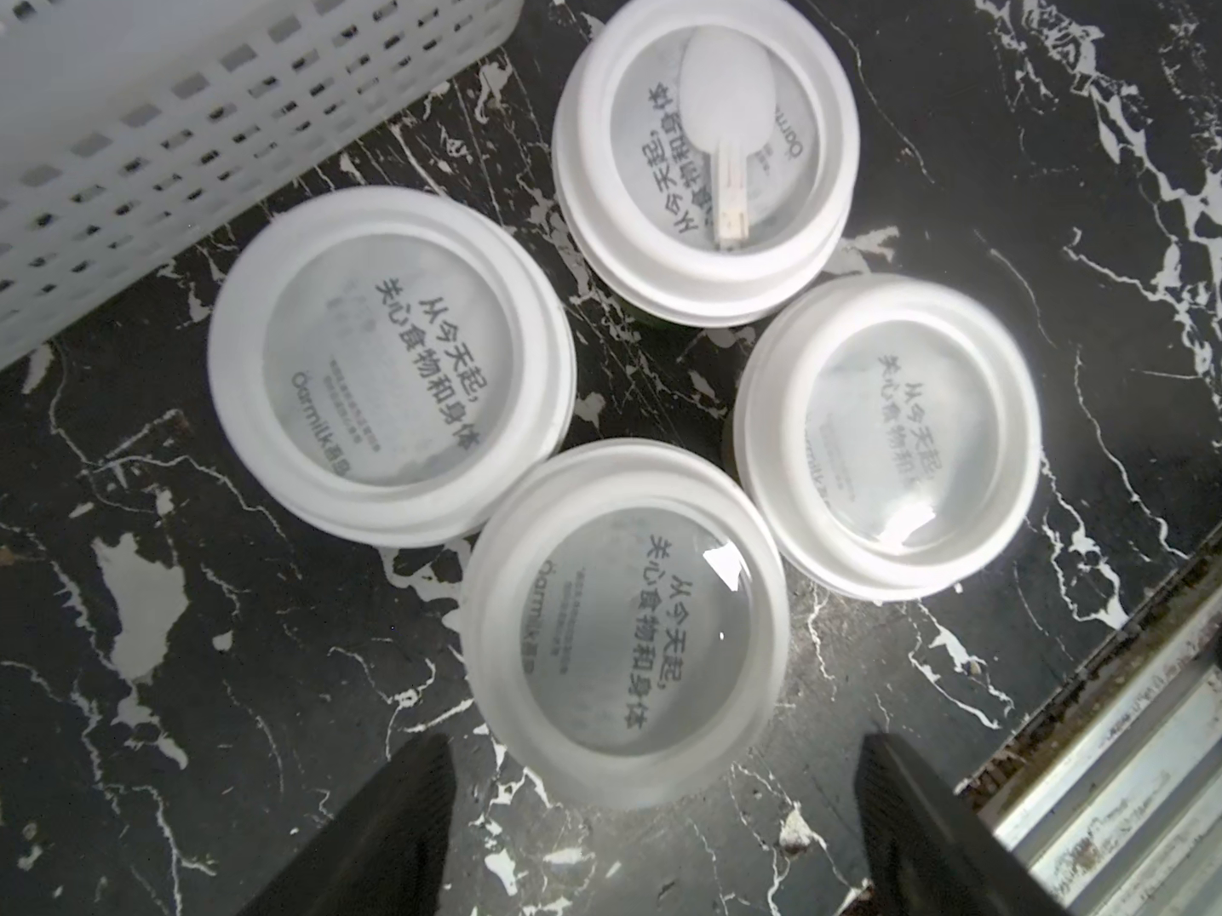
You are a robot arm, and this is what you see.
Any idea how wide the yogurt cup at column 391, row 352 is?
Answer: 2.9 inches.
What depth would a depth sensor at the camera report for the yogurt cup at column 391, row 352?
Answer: 4.8 inches.
